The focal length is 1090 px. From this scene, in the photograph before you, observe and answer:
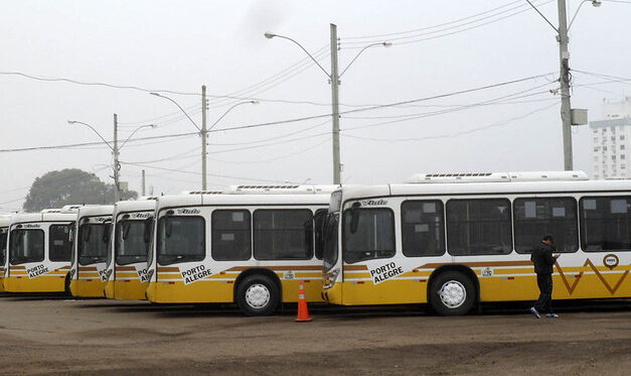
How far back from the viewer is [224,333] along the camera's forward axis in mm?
18906

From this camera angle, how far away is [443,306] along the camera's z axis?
21.5 meters

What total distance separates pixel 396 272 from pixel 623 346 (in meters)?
6.95

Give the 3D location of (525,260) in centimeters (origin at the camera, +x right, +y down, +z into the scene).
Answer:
(420, 145, 2169)

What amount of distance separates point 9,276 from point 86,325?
489 inches

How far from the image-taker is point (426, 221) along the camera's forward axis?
2172 centimetres

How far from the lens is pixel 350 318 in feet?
73.3

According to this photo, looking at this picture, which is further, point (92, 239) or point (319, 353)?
point (92, 239)

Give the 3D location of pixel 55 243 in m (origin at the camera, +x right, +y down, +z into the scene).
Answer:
(-7.94, 1.69, 33.25)

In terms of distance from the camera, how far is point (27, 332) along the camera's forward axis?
19.9 metres

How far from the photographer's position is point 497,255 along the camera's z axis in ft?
71.1

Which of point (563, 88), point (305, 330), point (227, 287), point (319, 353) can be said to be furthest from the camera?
point (563, 88)

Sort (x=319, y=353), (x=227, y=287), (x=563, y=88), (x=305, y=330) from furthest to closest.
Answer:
(x=563, y=88), (x=227, y=287), (x=305, y=330), (x=319, y=353)

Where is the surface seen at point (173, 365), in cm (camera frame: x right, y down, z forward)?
(-178, 222, 1366)

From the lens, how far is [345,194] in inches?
848

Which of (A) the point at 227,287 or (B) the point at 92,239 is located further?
(B) the point at 92,239

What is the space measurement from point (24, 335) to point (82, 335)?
1.05 meters

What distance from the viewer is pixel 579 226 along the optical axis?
2195 centimetres

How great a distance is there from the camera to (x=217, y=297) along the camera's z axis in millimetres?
22812

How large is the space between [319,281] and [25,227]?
13715mm

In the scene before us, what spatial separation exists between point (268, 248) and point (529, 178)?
18.7 ft

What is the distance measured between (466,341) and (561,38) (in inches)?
574

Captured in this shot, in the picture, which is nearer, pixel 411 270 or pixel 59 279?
pixel 411 270
